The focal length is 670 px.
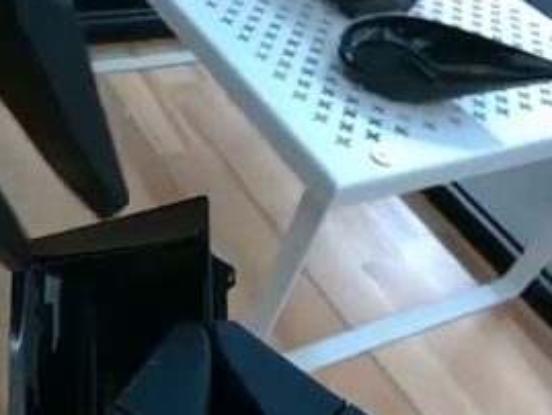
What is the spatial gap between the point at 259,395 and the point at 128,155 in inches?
16.45

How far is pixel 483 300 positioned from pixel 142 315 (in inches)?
14.73

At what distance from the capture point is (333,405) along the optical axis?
2.99 inches

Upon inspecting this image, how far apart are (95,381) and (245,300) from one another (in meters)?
0.275

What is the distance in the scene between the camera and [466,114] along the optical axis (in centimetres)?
32.3

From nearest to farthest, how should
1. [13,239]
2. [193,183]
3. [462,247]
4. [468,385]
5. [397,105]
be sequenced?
[13,239], [397,105], [468,385], [193,183], [462,247]

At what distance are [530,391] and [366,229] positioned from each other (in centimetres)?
14.6

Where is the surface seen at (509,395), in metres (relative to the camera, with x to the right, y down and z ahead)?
(0.134, 0.111, 0.414)

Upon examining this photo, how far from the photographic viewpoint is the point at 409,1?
0.376m

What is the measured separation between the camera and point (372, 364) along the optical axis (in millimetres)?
401

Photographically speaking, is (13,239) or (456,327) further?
(456,327)

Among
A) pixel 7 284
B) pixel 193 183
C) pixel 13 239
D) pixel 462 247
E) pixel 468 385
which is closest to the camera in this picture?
pixel 13 239

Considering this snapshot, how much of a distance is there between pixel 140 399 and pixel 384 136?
232mm

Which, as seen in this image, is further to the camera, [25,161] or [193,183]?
[193,183]

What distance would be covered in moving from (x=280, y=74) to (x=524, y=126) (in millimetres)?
115

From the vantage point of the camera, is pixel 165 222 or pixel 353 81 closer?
pixel 165 222

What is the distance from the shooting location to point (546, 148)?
33.1cm

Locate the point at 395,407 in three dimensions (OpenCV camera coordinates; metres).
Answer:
(0.064, 0.112, 0.382)

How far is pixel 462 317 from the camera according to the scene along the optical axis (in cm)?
45.1

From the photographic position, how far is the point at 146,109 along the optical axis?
0.524m

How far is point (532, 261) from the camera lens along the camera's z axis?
465 millimetres

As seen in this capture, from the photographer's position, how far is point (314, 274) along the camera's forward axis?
0.443 m

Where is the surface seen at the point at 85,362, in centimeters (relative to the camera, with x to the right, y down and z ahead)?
(-4.1, 3.3, 13.7)
